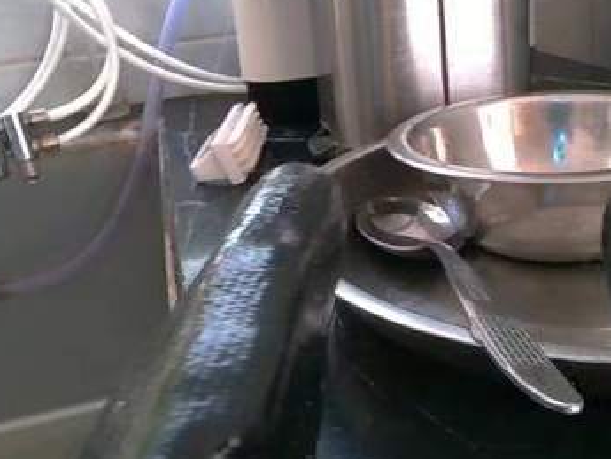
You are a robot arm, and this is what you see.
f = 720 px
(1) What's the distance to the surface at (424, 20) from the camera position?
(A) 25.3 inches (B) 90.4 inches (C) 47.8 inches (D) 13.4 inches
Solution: D
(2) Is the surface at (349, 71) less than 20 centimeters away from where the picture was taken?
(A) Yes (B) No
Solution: B
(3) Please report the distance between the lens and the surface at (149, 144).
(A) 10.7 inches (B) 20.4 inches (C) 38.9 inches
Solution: B
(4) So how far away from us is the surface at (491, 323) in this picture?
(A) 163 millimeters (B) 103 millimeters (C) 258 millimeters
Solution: A
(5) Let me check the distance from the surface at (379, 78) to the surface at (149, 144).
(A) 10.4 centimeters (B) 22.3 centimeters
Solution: B
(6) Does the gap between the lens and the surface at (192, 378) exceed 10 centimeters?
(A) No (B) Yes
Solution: A
